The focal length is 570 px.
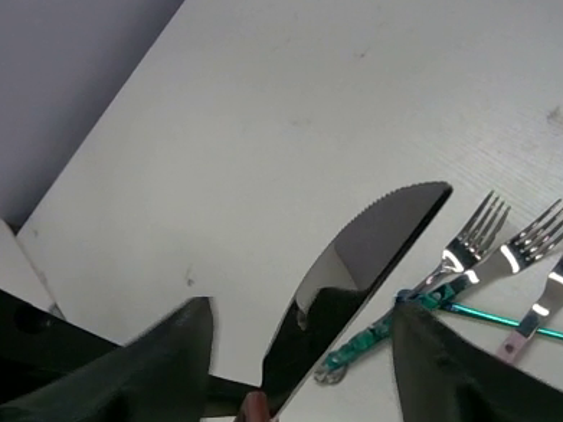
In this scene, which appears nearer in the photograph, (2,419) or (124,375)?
(2,419)

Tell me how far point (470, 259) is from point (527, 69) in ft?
0.53

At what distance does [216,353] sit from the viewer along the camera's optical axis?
1.687 ft

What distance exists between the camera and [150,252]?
0.60 meters

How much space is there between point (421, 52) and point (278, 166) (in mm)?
167

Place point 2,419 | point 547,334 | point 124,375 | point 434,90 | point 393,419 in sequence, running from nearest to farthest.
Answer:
point 2,419 < point 124,375 < point 547,334 < point 393,419 < point 434,90

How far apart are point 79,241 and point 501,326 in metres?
0.48

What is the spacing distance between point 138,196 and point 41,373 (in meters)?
0.50

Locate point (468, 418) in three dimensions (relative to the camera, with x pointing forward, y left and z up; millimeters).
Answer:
(72, -24, -27)

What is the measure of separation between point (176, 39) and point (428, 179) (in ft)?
1.28

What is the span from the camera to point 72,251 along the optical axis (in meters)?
0.67

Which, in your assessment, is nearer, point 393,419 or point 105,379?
point 105,379

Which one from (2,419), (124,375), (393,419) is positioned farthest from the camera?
(393,419)

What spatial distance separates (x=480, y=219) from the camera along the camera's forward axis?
42.6cm

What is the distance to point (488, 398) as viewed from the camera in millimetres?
78

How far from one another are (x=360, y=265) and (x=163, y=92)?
58.5cm

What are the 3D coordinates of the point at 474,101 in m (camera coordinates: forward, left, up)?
(0.464, -0.159, 0.090)

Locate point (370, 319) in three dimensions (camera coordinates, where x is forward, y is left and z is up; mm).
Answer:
(446, -71, -86)

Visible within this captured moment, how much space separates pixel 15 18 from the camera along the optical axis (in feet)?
2.12

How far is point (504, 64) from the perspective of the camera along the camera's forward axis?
0.46 metres

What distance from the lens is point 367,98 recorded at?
1.709 feet

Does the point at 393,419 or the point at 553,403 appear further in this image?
the point at 393,419

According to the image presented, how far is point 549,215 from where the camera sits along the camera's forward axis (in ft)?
1.32
